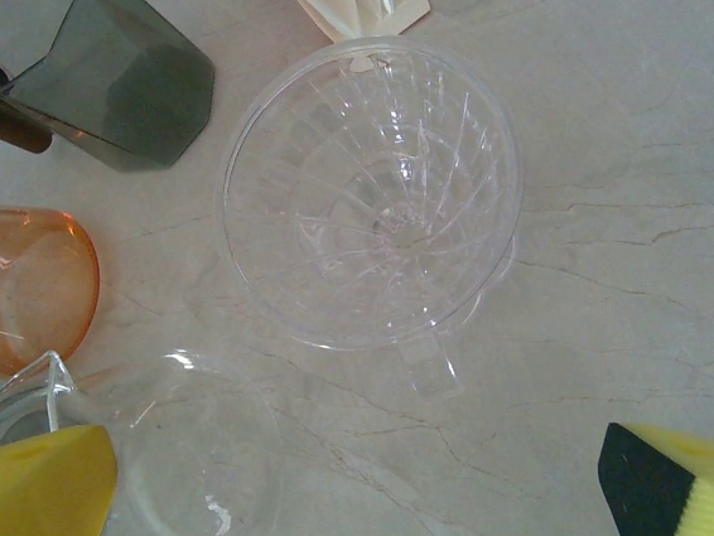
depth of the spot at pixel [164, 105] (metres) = 0.263
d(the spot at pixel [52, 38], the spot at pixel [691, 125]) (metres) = 0.284
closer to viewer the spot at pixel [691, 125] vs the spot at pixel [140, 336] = spot at pixel [691, 125]
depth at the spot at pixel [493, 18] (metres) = 0.244
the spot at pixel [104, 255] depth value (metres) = 0.301
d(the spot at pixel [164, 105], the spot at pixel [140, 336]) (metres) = 0.129
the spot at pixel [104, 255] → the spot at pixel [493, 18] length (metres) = 0.258
